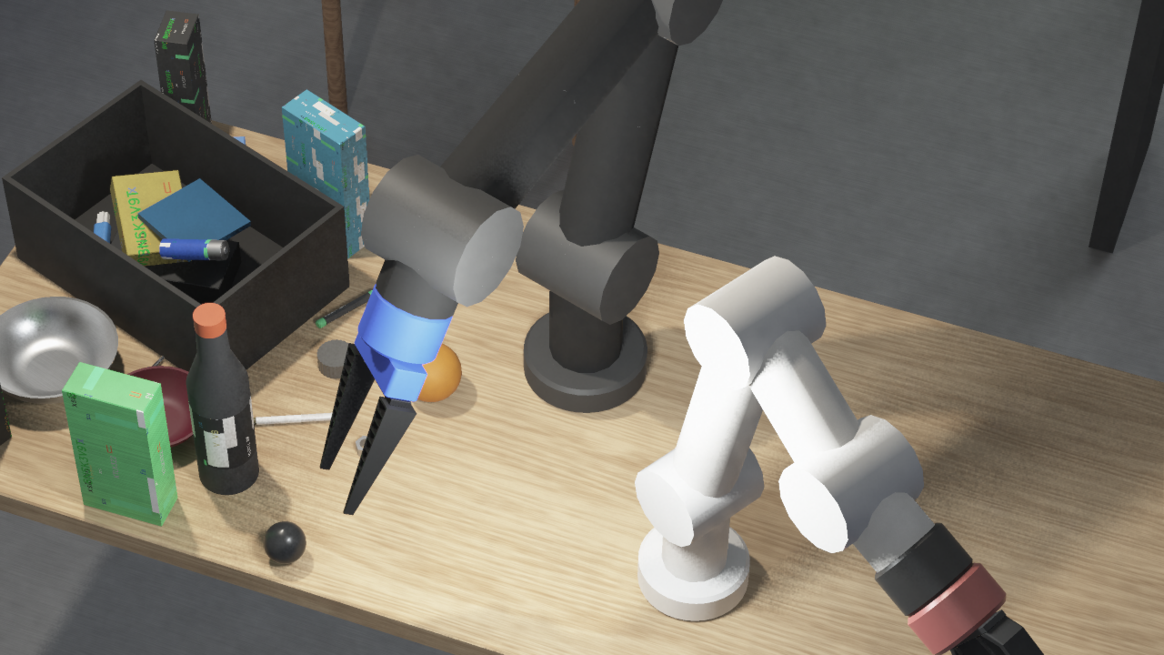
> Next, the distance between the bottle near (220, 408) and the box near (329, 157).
0.35 meters
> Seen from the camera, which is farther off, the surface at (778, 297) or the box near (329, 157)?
the box near (329, 157)
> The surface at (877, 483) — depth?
2.22 meters
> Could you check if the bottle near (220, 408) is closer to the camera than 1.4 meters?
no
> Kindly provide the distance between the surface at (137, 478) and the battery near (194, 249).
0.27 meters
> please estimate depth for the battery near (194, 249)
2.77 meters
